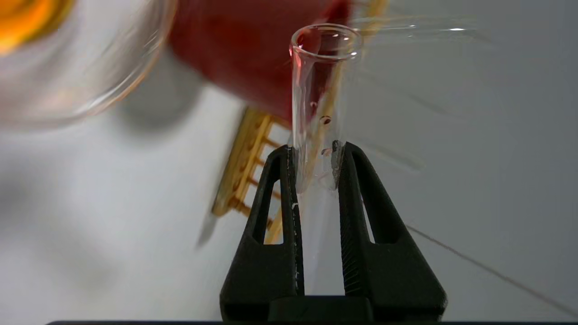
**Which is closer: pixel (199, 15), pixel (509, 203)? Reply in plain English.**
Going with pixel (199, 15).

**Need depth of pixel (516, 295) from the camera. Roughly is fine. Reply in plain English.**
Roughly 19 in from the viewpoint.

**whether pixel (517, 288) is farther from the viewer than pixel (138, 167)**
Yep.

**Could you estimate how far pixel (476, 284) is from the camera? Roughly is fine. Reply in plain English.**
It's about 19 in away.

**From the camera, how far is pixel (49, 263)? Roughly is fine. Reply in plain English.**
I'd estimate 7 in.

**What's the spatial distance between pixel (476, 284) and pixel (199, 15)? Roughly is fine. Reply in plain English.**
About 22 in apart.

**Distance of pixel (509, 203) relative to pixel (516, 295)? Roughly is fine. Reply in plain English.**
~6 in

